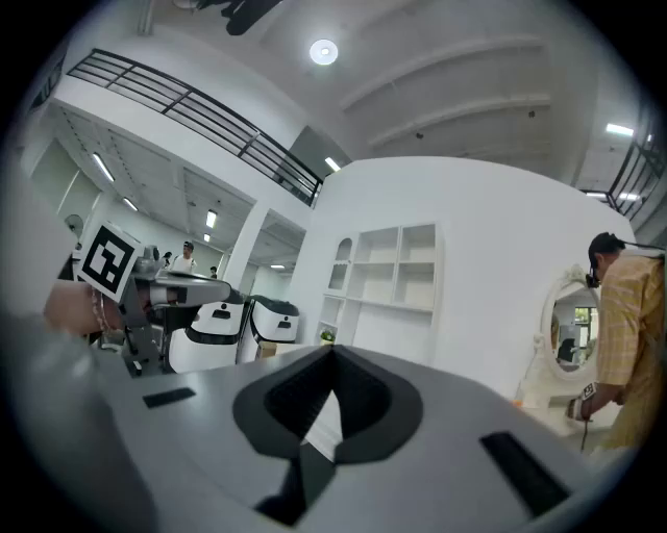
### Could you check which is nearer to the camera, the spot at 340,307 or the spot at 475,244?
the spot at 475,244

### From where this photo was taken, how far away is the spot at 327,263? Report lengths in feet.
6.6 feet

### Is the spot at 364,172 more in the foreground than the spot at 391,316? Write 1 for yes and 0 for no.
0

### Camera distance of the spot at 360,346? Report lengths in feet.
4.4 feet

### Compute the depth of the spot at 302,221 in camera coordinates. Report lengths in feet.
8.8 feet

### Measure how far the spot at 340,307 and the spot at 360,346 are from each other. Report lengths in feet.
1.5 feet

